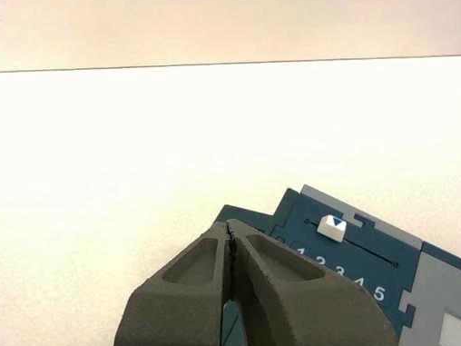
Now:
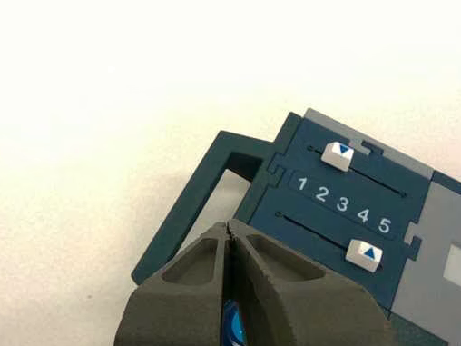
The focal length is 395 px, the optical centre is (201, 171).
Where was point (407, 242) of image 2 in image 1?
[401, 309]
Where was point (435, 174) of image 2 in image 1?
[424, 245]
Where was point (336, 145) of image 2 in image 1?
[330, 218]
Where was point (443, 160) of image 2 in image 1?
[434, 233]
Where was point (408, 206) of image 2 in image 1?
[401, 275]
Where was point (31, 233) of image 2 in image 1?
[44, 302]
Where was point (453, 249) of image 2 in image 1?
[447, 317]
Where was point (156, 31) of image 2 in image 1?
[166, 116]
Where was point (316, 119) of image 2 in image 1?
[311, 194]
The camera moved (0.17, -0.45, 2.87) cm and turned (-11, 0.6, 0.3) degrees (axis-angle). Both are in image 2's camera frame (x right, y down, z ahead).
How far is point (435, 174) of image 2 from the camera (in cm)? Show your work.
Match in image 1: (424, 245)
Lens distortion: small
With the camera's turn undone = (424, 245) rotated by (11, -0.6, -0.3) degrees = (415, 167)
Disparity in x = 415 - 435 = -20 px
Pixels from centre = 415 - 201 = 214 px
Depth = (focal length * move right - pixels from centre * move ahead) / disparity = (395 * 0.17 - 214 * 2.87) / (-20) = (67.15 - 614.18) / (-20) = -547.03 / (-20) = 27.4 cm
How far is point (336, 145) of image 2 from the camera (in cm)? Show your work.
Match in image 1: (330, 218)
Lens distortion: small
With the camera's turn undone = (330, 218) rotated by (11, -0.6, -0.3) degrees = (325, 141)
Disparity in x = 325 - 336 = -11 px
Pixels from centre = 325 - 201 = 124 px
Depth = (focal length * move right - pixels from centre * move ahead) / disparity = (395 * 0.17 - 124 * 2.87) / (-11) = (67.15 - 355.88) / (-11) = -288.73 / (-11) = 26.2 cm
